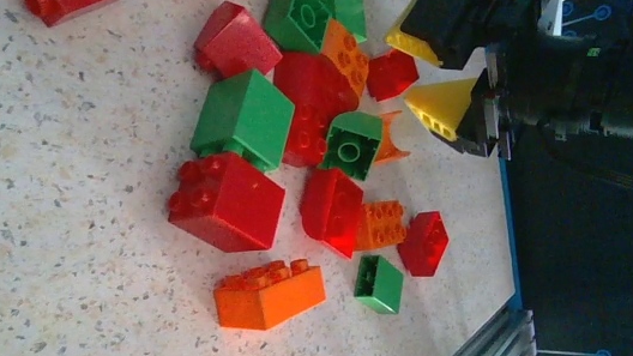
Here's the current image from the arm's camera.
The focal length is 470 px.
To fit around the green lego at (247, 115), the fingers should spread 4.4 cm.
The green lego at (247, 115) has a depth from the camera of 21.2 cm.
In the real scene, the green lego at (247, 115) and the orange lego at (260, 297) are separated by 8.3 cm, point to point.
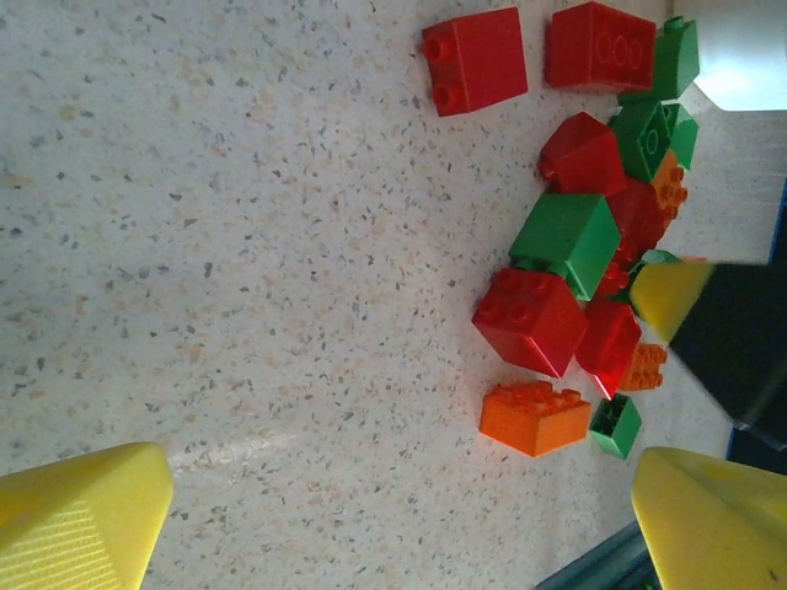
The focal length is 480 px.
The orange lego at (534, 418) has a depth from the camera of 21.2 cm.
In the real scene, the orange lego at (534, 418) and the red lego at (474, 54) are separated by 15.1 cm, point to point.
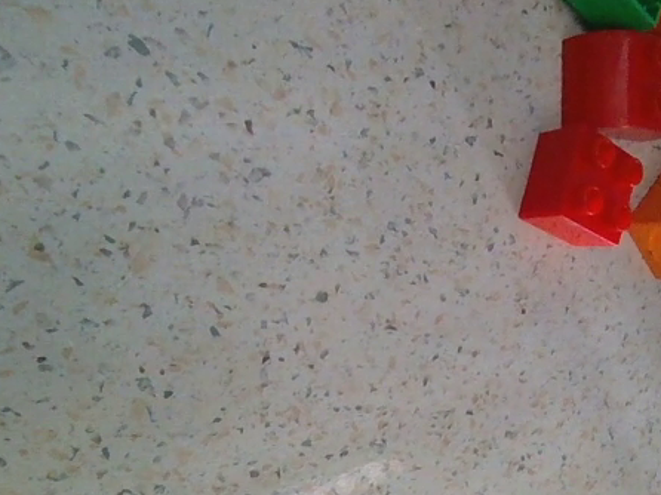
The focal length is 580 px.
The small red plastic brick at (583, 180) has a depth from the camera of 18.5 cm.
